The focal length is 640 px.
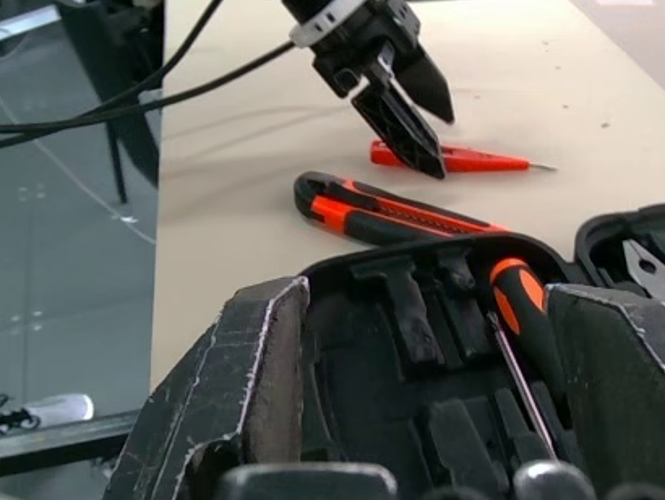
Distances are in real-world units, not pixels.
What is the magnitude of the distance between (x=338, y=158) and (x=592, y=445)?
357 mm

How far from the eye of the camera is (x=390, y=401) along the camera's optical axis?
0.903ft

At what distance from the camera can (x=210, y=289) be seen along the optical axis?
347 millimetres

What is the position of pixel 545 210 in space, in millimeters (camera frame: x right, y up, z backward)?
(129, 24, -383)

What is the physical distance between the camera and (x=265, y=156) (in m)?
0.437

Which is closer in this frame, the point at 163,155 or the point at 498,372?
the point at 498,372

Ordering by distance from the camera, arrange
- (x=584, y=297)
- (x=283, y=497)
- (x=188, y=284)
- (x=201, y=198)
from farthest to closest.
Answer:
(x=201, y=198), (x=188, y=284), (x=584, y=297), (x=283, y=497)

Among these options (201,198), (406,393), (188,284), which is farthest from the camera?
(201,198)

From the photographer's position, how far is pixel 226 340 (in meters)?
0.075

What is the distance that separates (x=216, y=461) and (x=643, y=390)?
4.8 centimetres

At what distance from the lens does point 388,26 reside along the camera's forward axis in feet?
1.244

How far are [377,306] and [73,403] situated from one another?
3.119ft

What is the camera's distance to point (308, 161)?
0.430 metres

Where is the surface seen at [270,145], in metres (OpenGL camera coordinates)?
(-0.041, 0.071, -0.448)

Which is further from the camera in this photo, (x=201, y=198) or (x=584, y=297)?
(x=201, y=198)

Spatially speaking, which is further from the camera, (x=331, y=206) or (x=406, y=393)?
(x=331, y=206)

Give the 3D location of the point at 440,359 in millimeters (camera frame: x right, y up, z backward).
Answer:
(48, -48, -281)

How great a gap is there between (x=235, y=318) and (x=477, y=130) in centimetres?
40.0

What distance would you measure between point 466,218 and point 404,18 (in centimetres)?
12.8

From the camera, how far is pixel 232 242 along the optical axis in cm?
37.4

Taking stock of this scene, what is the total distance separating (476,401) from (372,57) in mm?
215

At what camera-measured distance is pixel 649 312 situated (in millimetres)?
77

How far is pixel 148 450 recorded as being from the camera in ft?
0.215
